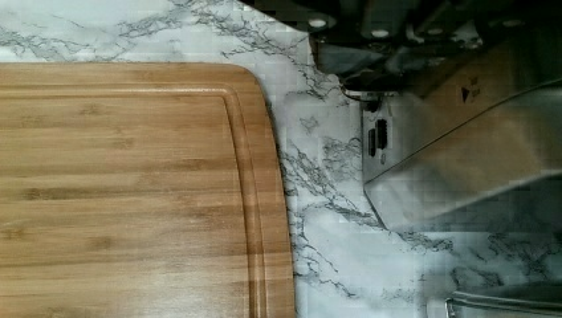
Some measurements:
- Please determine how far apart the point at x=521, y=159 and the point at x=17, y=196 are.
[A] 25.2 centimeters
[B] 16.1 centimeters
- A
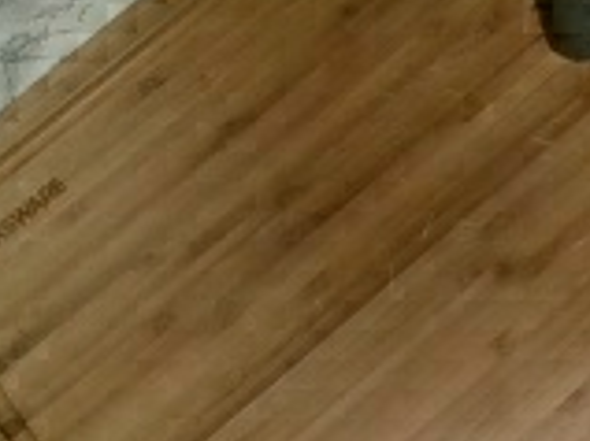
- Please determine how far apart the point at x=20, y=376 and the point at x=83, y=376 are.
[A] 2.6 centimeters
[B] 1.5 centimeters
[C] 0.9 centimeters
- A
